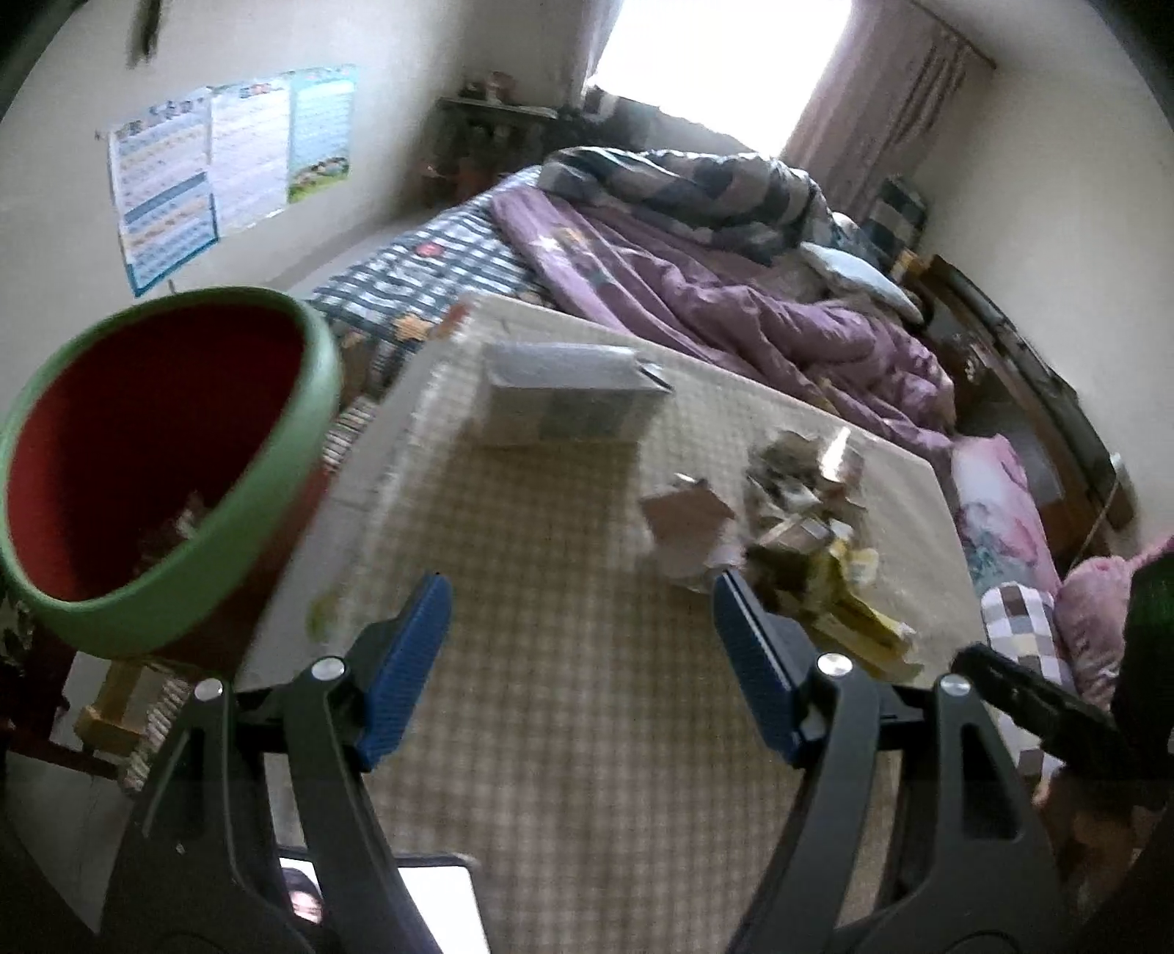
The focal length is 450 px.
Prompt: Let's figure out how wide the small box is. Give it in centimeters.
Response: 5.6 cm

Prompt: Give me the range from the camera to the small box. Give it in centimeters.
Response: 23.5 cm

